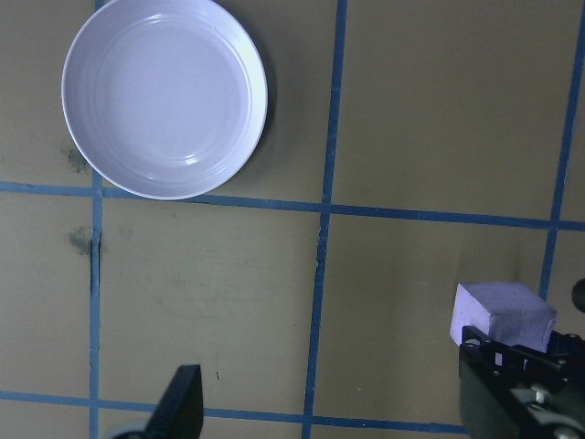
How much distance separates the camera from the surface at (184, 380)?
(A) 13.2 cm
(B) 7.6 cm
(A)
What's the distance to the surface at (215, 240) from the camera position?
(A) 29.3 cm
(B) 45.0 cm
(B)
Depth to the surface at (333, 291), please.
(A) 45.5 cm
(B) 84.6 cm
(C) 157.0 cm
(A)
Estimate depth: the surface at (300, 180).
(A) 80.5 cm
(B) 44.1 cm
(B)
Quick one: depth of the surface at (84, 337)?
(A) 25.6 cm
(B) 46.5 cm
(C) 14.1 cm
(B)
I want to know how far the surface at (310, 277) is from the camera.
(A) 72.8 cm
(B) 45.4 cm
(B)
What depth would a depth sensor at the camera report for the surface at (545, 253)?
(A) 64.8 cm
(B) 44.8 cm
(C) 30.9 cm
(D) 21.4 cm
(B)
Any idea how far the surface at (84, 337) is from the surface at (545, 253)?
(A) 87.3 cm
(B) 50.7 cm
(B)
